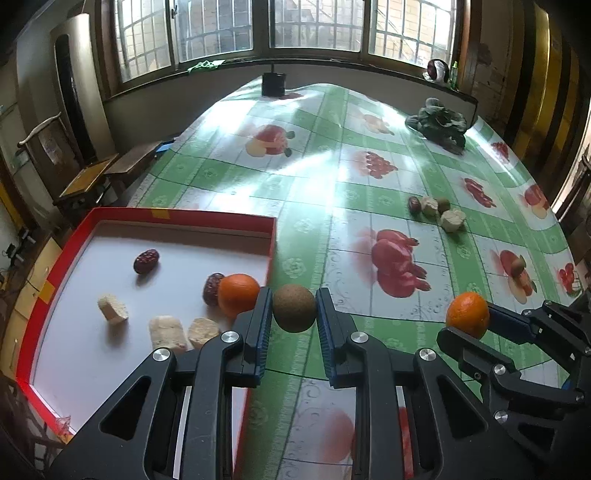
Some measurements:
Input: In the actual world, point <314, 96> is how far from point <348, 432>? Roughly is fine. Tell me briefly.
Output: About 59cm.
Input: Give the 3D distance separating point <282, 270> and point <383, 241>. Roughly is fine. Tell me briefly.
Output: Best guess: 12cm.
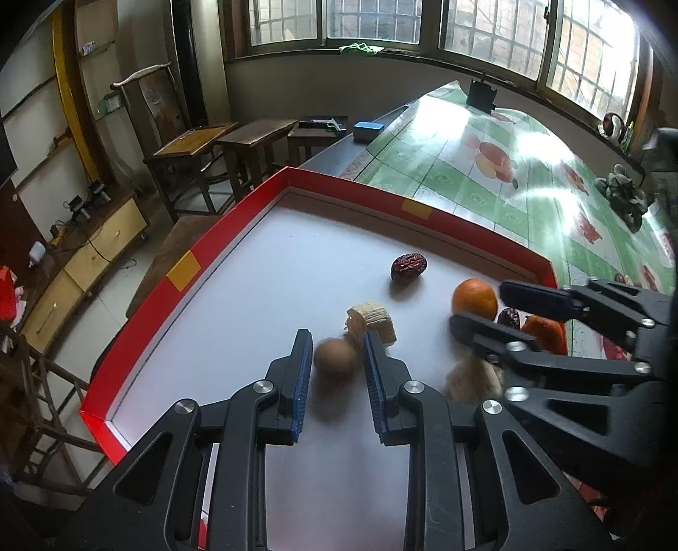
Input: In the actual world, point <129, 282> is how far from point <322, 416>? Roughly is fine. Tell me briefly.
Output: About 148cm.
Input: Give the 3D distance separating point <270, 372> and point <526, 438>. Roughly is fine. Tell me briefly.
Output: Best guess: 9cm.
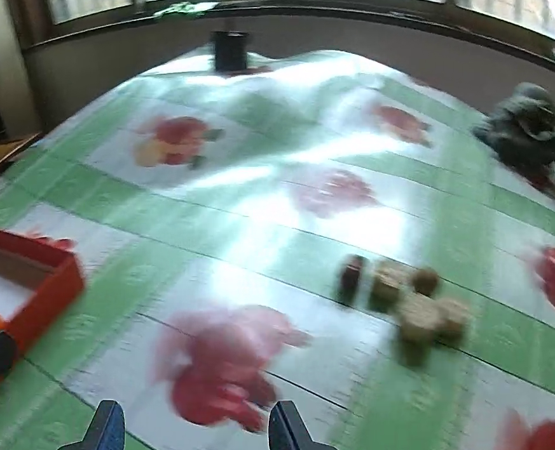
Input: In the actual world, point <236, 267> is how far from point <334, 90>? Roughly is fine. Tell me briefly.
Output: About 35cm.
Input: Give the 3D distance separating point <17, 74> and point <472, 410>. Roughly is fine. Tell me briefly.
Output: Best guess: 215cm.
